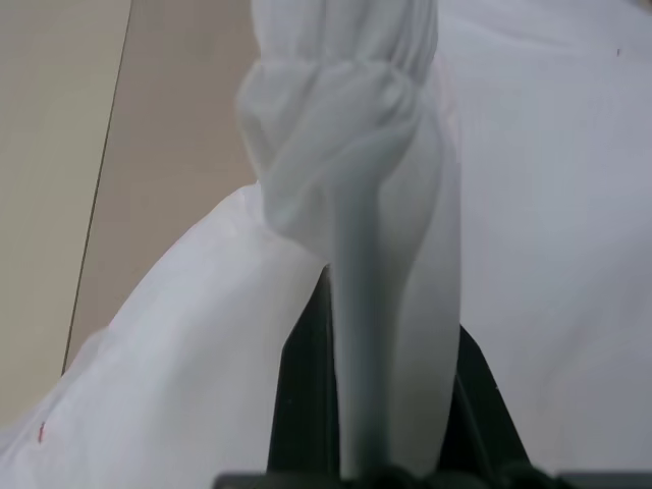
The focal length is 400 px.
Input: Checking: how far is pixel (484, 381) from my camera right now?
Output: approx. 6.7 cm
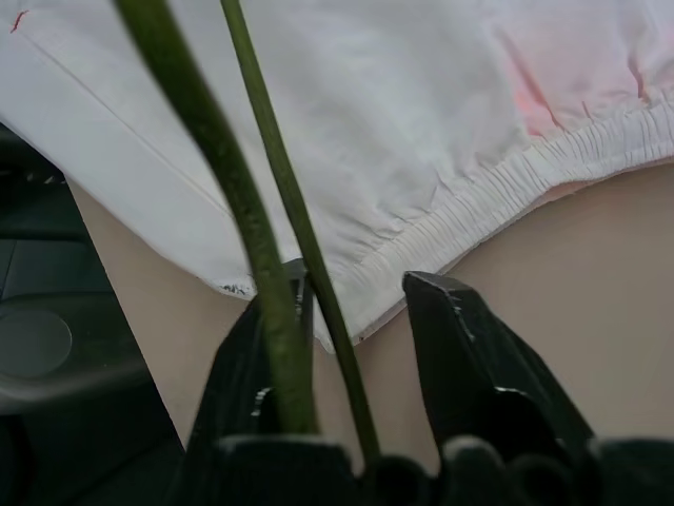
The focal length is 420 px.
Input: Checking: how far is pixel (471, 305) from my camera right now?
Output: approx. 7.3 cm
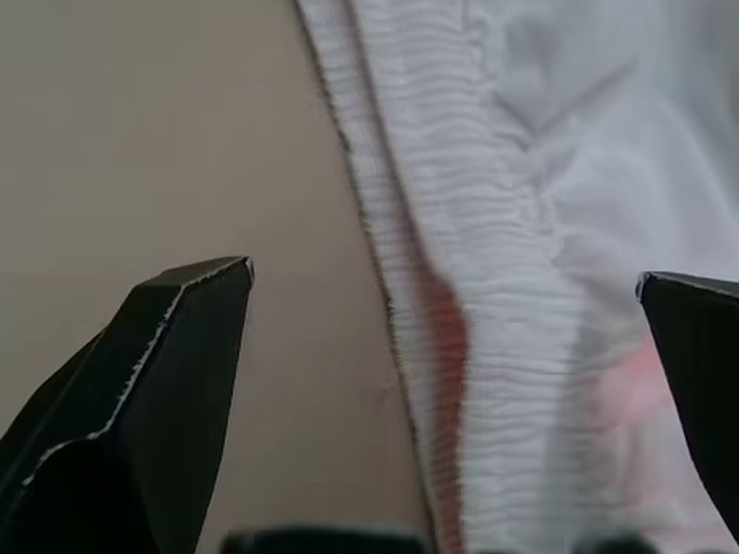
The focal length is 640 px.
Input: Checking: how far is pixel (143, 339) from my camera right now?
Output: approx. 6.8 cm
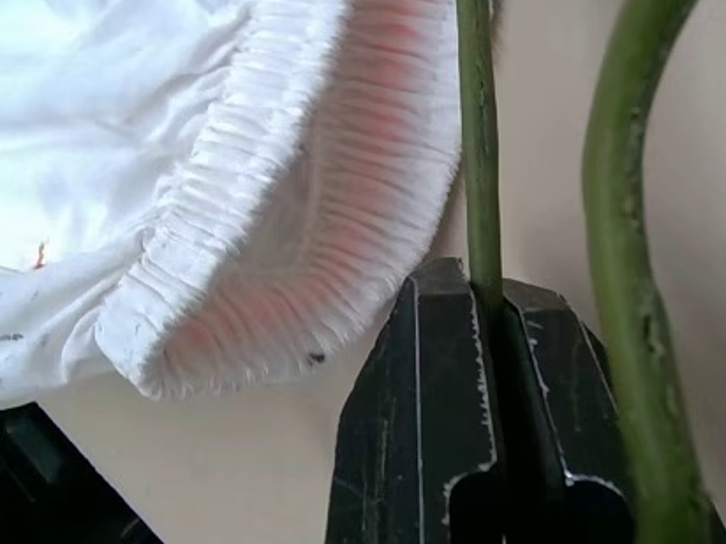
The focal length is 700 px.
Input: Checking: how far is pixel (349, 289) from my camera right now?
Output: approx. 12.7 cm
